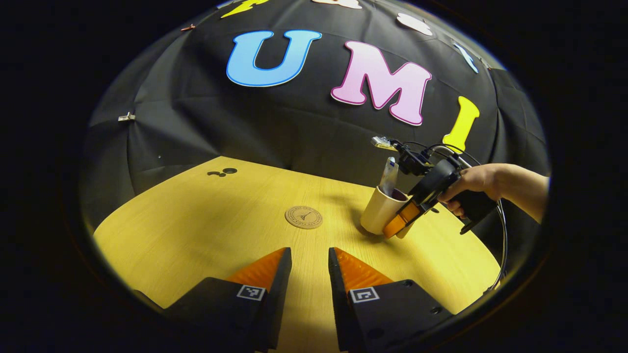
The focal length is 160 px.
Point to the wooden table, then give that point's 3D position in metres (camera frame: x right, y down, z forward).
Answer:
[196, 230], at (-0.219, 0.108, 0.220)

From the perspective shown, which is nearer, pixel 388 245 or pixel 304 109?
pixel 388 245

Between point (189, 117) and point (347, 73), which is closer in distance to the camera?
point (347, 73)

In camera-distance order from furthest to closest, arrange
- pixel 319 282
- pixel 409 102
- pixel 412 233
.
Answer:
pixel 409 102 > pixel 412 233 > pixel 319 282

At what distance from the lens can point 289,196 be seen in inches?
17.50

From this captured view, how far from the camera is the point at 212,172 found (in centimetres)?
45.7

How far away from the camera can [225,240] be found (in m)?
0.228

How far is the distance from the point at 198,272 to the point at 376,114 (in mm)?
644

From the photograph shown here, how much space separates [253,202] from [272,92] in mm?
395

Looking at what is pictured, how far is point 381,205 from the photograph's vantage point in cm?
29.7

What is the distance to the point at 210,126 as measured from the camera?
49.3 centimetres

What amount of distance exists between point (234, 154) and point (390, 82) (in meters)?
0.690

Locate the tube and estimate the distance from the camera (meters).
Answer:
[390,175], 0.308 meters

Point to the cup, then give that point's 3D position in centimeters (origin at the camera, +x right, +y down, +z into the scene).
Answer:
[379, 215], at (13.9, 8.6, 30.4)

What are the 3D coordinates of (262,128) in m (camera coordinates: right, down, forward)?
(-0.188, -0.216, 0.532)

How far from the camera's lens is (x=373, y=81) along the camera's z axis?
39.5cm

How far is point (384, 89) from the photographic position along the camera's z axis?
0.407m

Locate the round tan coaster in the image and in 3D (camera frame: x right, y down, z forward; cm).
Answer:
(303,217), at (-2.2, 10.0, 36.0)

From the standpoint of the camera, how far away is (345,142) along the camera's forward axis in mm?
545

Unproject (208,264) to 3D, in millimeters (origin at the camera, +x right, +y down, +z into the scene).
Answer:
(-161, 146, 167)

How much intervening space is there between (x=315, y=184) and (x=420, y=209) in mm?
395
